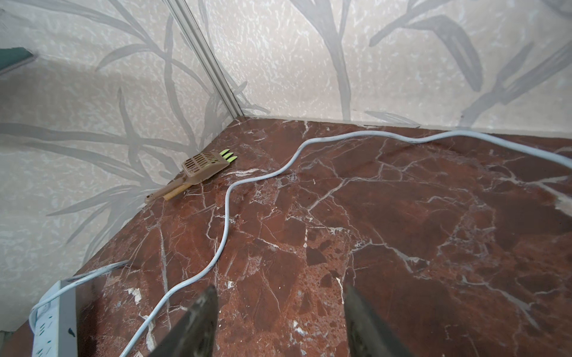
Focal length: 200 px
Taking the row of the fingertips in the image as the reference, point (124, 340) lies below it.
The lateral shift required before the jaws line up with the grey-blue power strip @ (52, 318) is 0.360 meters to the left.
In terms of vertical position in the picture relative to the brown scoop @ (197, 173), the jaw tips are further down.
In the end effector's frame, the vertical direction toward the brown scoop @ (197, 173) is down.
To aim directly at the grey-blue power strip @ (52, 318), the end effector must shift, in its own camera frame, down.
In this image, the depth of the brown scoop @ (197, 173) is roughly 0.453 meters.
